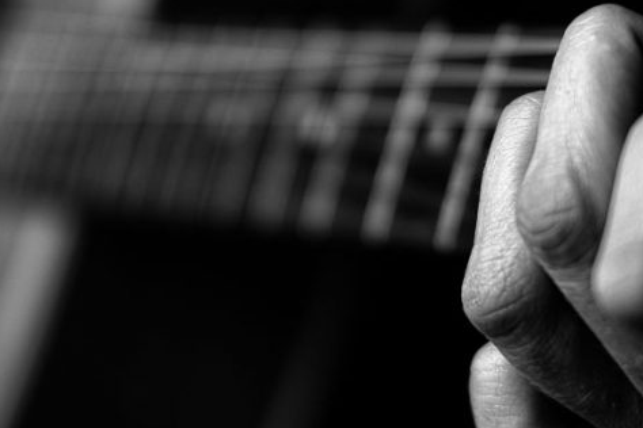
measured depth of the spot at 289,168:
0.498 meters
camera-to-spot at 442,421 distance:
0.657 meters
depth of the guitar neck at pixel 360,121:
0.453 meters
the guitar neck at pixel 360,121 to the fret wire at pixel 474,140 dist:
0.069 meters
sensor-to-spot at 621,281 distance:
0.304 meters
